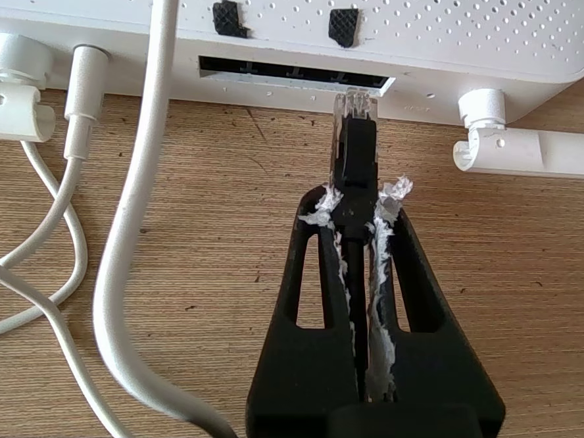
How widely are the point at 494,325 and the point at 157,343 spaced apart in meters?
0.105

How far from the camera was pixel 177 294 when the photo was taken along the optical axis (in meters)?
0.121

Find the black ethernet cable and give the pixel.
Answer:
(354, 168)

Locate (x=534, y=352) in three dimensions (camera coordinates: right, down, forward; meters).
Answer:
(0.080, 0.044, 0.136)

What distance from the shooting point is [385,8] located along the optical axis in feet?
0.383

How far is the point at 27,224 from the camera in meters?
0.120

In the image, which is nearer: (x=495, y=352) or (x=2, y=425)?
(x=2, y=425)

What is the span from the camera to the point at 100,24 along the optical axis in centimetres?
10.2

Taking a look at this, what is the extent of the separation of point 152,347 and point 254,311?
0.096 ft

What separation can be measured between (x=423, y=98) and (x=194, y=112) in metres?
0.072

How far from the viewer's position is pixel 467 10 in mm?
122

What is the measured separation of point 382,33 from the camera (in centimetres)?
11.5

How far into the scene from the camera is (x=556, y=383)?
13.5cm

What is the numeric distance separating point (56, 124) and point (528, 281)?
159 mm

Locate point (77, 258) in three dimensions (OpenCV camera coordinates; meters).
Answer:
(-0.059, 0.011, 0.118)

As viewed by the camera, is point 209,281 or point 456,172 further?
point 456,172

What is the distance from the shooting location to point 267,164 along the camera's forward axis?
13.4cm
